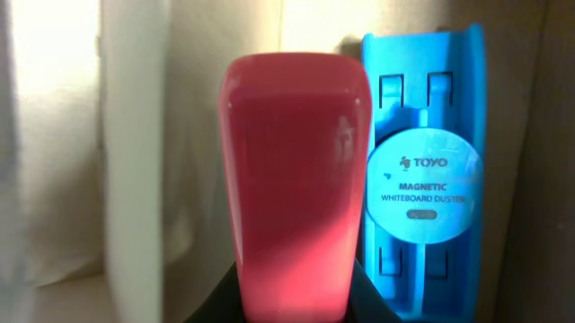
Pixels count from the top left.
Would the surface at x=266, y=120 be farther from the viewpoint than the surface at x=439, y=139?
no
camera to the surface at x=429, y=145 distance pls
0.128 meters
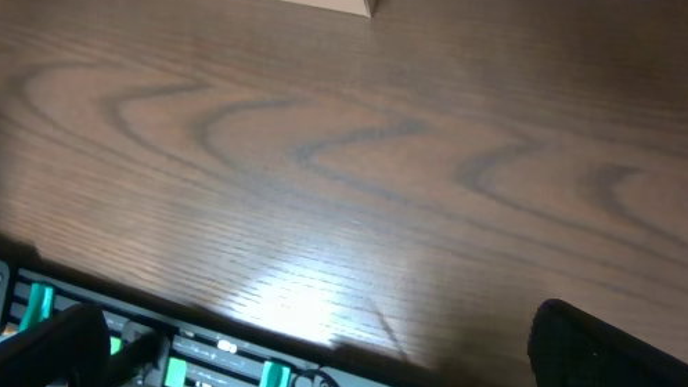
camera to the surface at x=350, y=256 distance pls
0.381 meters
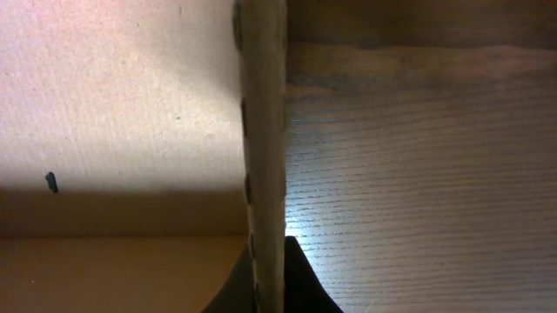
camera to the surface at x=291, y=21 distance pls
0.133 meters
